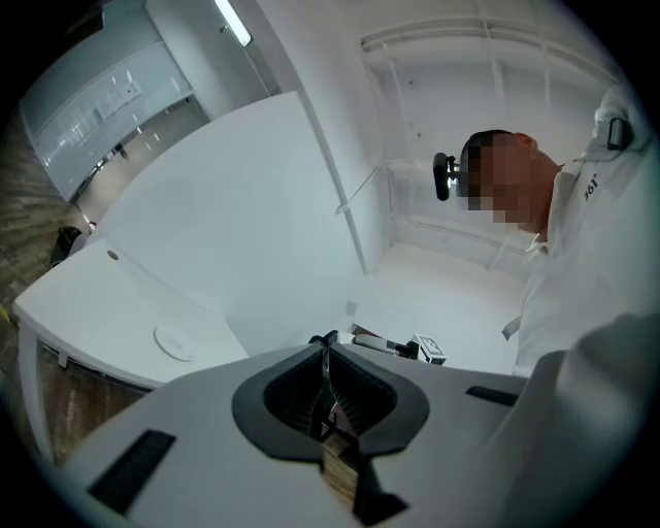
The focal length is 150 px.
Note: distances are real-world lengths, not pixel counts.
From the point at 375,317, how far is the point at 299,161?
2.04m

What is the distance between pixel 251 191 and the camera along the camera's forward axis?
820 mm

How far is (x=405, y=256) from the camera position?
8.181ft

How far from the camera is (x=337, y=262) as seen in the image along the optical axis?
173.8 cm

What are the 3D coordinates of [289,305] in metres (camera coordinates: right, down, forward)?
(-0.357, 0.362, 1.339)

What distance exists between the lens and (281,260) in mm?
1145

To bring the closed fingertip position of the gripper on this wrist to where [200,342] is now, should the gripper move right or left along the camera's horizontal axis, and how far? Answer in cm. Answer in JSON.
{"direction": "left", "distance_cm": 52.0}

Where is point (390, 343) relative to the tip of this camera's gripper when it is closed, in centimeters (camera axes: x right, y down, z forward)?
(10.9, 9.8, 16.0)

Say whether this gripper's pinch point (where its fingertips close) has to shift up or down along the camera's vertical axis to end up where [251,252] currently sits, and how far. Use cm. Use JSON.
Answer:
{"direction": "up", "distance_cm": 13.7}

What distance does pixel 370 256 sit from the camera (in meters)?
2.21

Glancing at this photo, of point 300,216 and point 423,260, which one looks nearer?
point 300,216

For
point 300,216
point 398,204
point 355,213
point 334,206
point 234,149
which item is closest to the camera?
point 234,149

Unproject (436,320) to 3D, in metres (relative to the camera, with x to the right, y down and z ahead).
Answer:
(1.431, 0.736, 1.778)

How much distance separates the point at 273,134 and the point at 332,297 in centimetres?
167.6

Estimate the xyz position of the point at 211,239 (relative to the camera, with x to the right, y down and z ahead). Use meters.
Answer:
(-0.642, -0.139, 0.730)

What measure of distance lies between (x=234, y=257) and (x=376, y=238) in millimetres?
1883

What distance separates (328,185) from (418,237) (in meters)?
1.88

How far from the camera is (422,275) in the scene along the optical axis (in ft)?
7.20

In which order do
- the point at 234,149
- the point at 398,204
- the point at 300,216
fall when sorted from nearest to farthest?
the point at 234,149 < the point at 300,216 < the point at 398,204

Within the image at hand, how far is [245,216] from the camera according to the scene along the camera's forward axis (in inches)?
33.31

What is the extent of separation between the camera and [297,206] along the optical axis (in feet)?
3.66

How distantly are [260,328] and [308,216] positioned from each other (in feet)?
3.27

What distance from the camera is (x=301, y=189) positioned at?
1.10 meters

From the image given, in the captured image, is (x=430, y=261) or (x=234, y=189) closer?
(x=234, y=189)

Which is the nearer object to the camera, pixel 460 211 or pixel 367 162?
pixel 367 162

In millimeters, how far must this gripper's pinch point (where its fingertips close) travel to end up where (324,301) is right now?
1690

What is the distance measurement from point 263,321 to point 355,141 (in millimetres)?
1853
